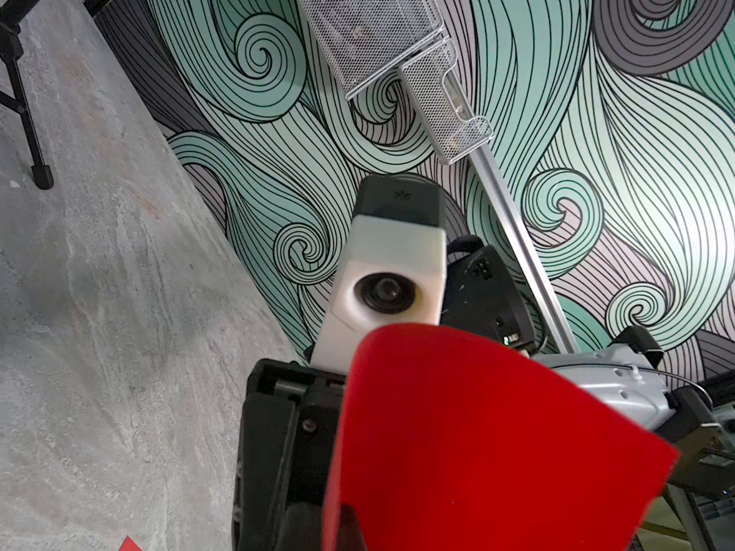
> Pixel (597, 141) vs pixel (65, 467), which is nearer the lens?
Looking at pixel (597, 141) and pixel (65, 467), the camera sits closer to pixel (65, 467).
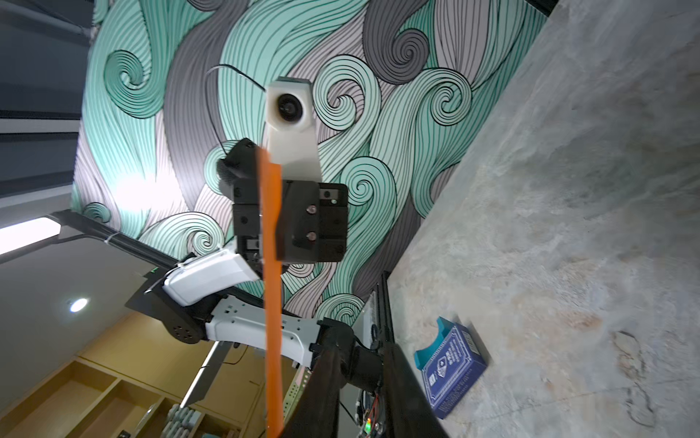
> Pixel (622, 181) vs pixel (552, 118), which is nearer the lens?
Looking at pixel (622, 181) and pixel (552, 118), the camera sits closer to pixel (622, 181).
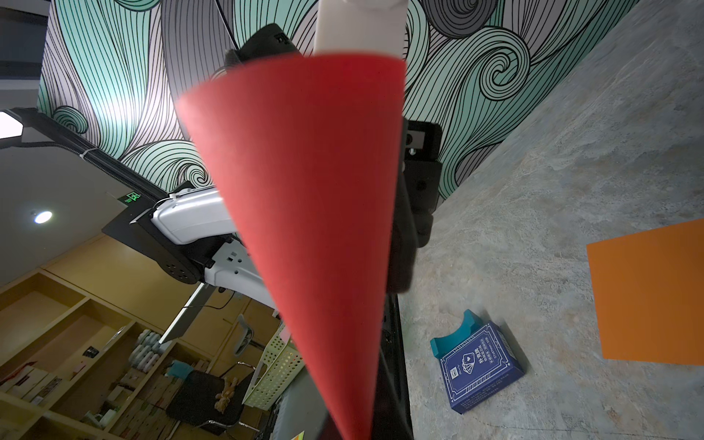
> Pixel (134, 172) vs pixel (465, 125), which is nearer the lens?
Looking at pixel (134, 172) and pixel (465, 125), the camera sits closer to pixel (465, 125).
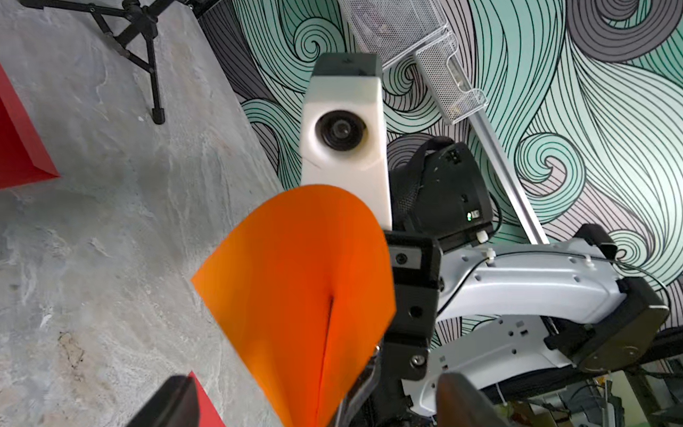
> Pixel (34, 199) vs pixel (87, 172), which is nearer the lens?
Looking at pixel (34, 199) and pixel (87, 172), the camera sits closer to pixel (34, 199).
